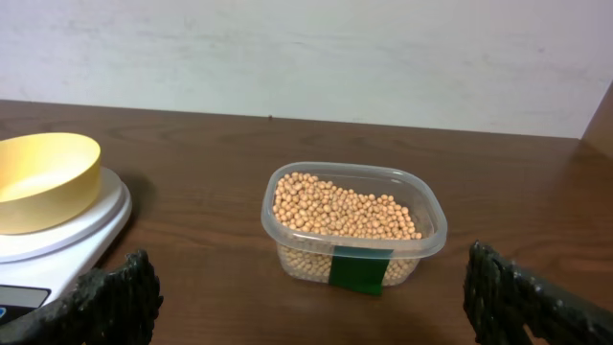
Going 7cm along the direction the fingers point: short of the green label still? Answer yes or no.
Yes
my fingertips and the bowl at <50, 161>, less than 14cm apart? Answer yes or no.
No
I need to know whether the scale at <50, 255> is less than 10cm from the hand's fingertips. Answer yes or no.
No
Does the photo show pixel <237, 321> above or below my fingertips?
Pixel <237, 321> appears below the fingertips in the photo.
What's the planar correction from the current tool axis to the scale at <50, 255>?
It's 21.9cm left and 10.5cm down.
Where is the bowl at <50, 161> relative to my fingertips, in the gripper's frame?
You'd move 26.7cm left, 5.4cm down and 22.3cm forward.
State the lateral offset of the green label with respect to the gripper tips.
Around 4.5cm right.
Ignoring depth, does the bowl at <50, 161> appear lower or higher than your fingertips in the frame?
The bowl at <50, 161> is higher in the frame.
